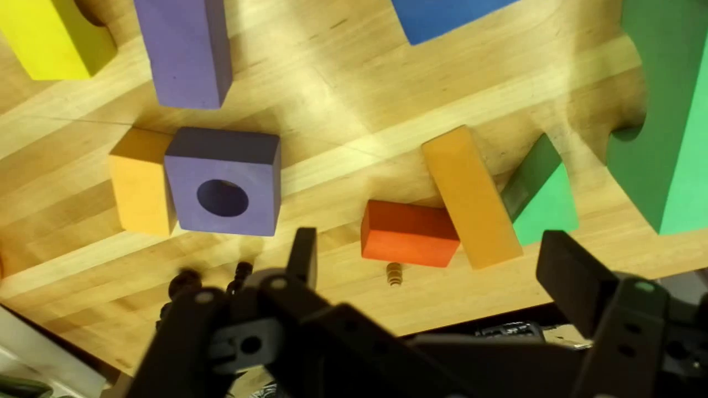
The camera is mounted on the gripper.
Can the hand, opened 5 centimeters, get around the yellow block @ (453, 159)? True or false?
true
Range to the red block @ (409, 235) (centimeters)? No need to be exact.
32 centimeters
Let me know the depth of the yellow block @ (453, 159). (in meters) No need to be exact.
0.30 meters
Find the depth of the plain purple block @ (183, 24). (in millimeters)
218 millimeters
